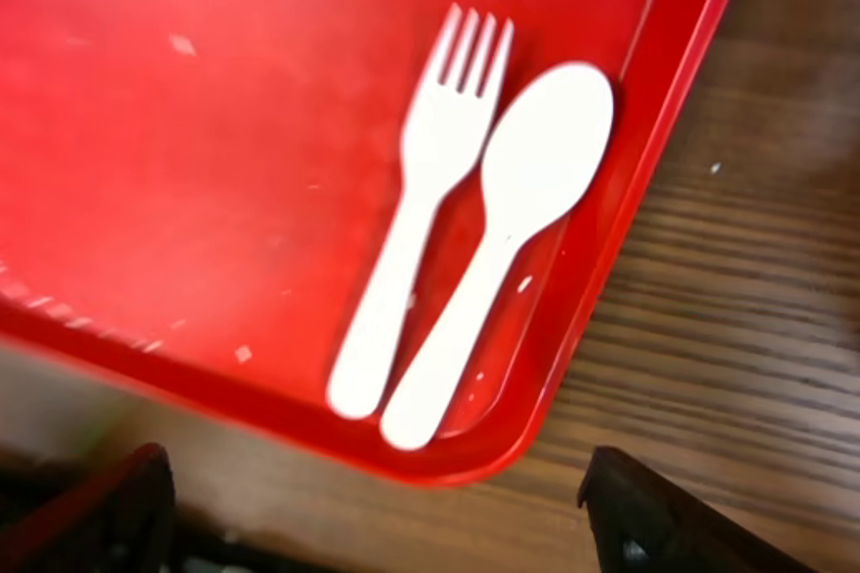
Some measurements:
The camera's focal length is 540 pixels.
### Relative to the gripper, how far over to the left or right is the red tray at column 128, row 131? Give it in cm.
left: 9.8 cm

### How far forward must the end effector still travel before its fingertips draw level with the red tray at column 128, row 131? Give it in cm.
13.8 cm

### To point directly at the red tray at column 128, row 131, which way does the arm need to shift in the wrist camera view, upward or downward?
up

